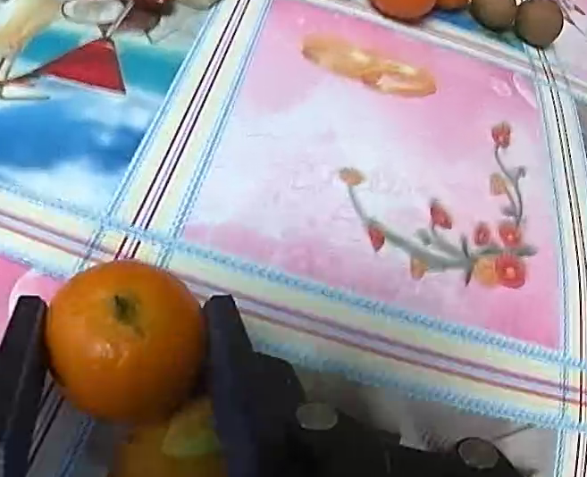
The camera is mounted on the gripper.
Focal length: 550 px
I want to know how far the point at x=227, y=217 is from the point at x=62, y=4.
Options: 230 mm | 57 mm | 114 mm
114 mm
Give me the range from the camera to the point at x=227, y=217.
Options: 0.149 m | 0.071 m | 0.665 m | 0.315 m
0.149 m
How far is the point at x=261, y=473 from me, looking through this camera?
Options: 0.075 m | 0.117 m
0.075 m
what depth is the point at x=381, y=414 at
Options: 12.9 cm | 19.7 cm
12.9 cm
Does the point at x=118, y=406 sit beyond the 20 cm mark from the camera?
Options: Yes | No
No
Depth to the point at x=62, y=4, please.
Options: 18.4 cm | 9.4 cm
18.4 cm
